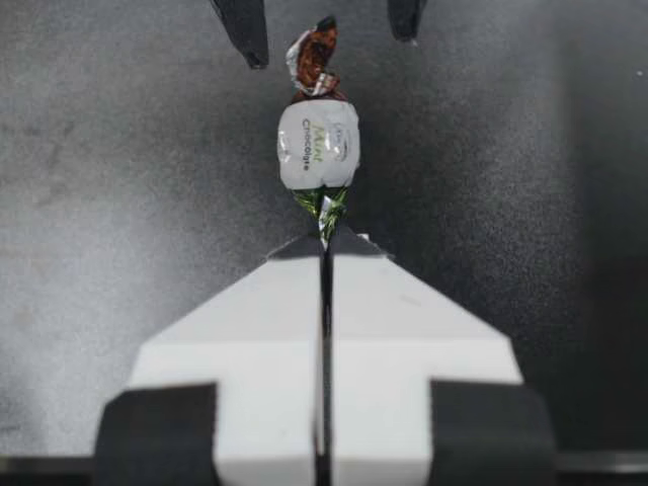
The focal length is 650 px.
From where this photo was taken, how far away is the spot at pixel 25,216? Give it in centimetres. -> 40.4 centimeters
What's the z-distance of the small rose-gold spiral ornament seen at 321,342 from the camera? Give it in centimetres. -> I don't see a small rose-gold spiral ornament.
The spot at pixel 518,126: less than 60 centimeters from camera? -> yes
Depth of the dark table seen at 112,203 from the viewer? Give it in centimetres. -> 40.1 centimeters
